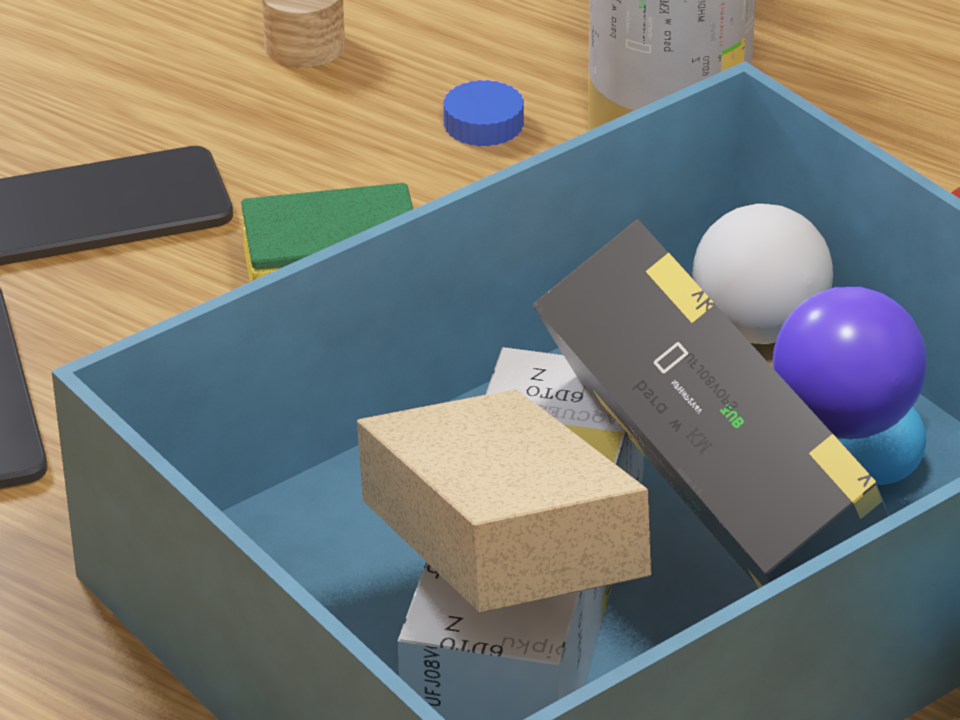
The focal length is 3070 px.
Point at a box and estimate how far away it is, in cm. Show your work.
Pixel: (707, 408)
Edge pixels: (583, 263), (829, 549)
Span in the image = √((829 − 583)² + (549 − 263)²) = 377 px
Real span ≈ 16.5 cm
Depth = focal length × real span / span in the image = 3070 × 16.5 / 377 = 134.4 cm
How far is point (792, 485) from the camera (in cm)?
126.4
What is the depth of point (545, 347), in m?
1.522
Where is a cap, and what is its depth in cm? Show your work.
Pixel: (483, 113)
Edge pixels: (443, 113), (523, 113)
Span in the image = 523 − 443 = 80 px
Real span ≈ 4.4 cm
Depth = focal length × real span / span in the image = 3070 × 4.4 / 80 = 168.9 cm
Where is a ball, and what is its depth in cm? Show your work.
Pixel: (852, 360)
Edge pixels: (804, 301), (906, 414)
Span in the image = √((906 − 804)² + (414 − 301)²) = 152 px
Real span ≈ 6.5 cm
Depth = focal length × real span / span in the image = 3070 × 6.5 / 152 = 131.3 cm
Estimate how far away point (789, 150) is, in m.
1.506
